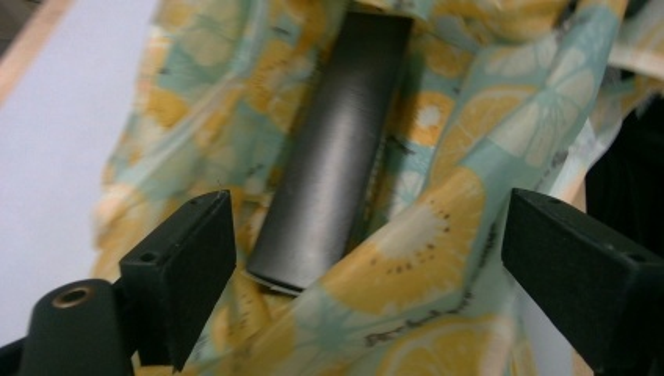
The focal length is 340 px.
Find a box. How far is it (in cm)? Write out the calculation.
Position in the image: (329, 157)
Opposite edges: (294, 137), (373, 166)
Size in pixels = sqrt((373 - 294)^2 + (166 - 137)^2) = 84 px
Physical size ≈ 5.0 cm
Distance from the camera = focal length * physical size / size in pixels = 340 * 5.0 / 84 = 20.2 cm
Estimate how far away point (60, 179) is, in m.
0.283
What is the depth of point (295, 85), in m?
0.219
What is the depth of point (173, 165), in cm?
16.1
